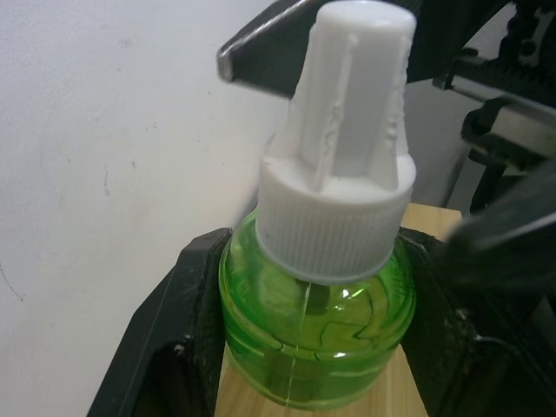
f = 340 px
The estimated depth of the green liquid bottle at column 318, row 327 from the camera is 64 millimeters.
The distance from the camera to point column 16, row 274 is 172 millimeters.
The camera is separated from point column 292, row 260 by 61 millimeters.
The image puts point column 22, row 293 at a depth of 176 millimeters.
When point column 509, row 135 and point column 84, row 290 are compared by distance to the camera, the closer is point column 509, row 135.
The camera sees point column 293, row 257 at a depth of 60 millimeters.
